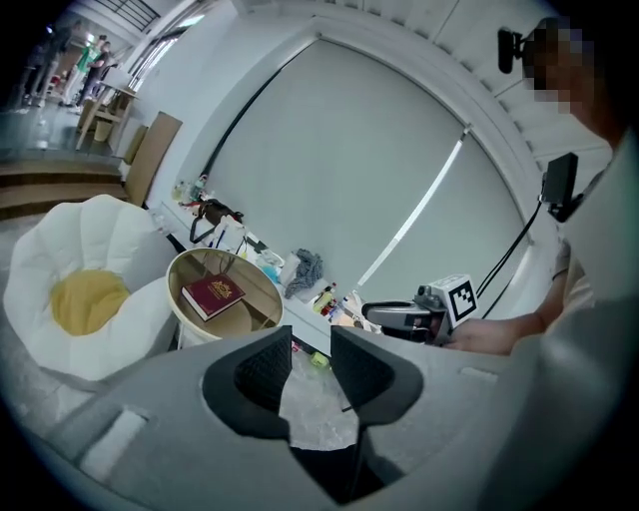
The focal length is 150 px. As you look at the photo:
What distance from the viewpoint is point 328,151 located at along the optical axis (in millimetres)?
1036

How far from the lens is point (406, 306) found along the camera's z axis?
0.229 meters

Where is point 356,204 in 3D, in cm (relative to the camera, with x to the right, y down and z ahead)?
(29.6, -37.5, 109.1)

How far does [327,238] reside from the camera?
1.163 meters

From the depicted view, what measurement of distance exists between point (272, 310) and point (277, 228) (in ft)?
2.131

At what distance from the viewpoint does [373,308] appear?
23.2 centimetres

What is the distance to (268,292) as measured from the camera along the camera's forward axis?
96.9 cm

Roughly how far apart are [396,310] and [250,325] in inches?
35.56

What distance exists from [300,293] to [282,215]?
634mm

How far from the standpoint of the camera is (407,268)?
1.145 metres

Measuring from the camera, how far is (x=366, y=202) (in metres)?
1.080

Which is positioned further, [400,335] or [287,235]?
[287,235]

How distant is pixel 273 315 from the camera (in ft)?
2.794

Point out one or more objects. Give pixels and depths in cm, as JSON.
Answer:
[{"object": "book", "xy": [212, 294], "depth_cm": 51.2}]

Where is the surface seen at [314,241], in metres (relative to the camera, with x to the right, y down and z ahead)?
(-0.030, -0.099, 1.180)

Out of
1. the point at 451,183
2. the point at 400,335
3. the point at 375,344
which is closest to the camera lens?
the point at 375,344

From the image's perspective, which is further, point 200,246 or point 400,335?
point 200,246

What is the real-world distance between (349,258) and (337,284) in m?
0.241
